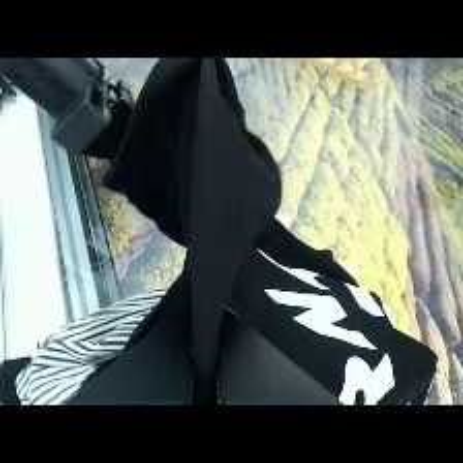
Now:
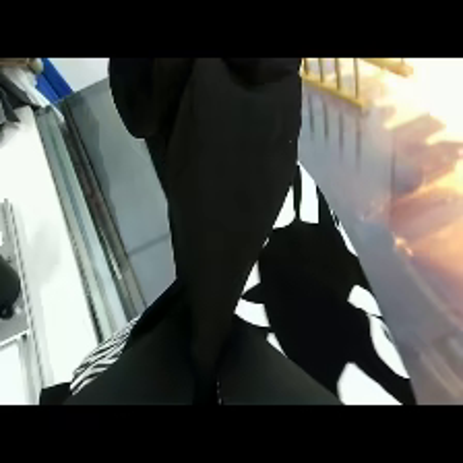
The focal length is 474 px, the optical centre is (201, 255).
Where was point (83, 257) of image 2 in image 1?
[61, 229]
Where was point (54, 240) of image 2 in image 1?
[35, 213]
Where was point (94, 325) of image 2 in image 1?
[63, 297]
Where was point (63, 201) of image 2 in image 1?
[47, 174]
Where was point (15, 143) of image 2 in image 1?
[8, 118]
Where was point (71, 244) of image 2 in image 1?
[50, 217]
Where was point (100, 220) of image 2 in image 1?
[81, 193]
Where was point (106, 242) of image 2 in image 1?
[85, 215]
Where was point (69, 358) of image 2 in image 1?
[35, 329]
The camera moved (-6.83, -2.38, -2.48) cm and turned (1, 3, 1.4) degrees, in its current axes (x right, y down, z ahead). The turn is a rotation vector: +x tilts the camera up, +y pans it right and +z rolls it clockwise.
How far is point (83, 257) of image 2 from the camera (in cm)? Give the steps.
Same point in image 1: (61, 229)
Lens distortion: small
Without the rotation = (61, 229) rotated by (-1, -3, -1.4) degrees = (33, 241)
Parallax in x = 33 - 83 = -50 px
Pixels from centre = 33 - 201 = -168 px
Depth = (focal length · move right - pixels from centre · move ahead) / parallax = (474 · (-6.83) - (-168) · (-2.48)) / (-50) = (-3237.42 - 416.64) / (-50) = -3654.06 / (-50) = 73.1 cm
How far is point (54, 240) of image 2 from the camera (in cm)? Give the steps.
Same point in image 1: (35, 213)
Lens distortion: small
Without the rotation = (35, 213) rotated by (-1, -3, -1.4) degrees = (6, 225)
Parallax in x = 6 - 54 = -48 px
Pixels from centre = 6 - 201 = -195 px
Depth = (focal length · move right - pixels from centre · move ahead) / parallax = (474 · (-6.83) - (-195) · (-2.48)) / (-48) = (-3237.42 - 483.6) / (-48) = -3721.02 / (-48) = 77.5 cm
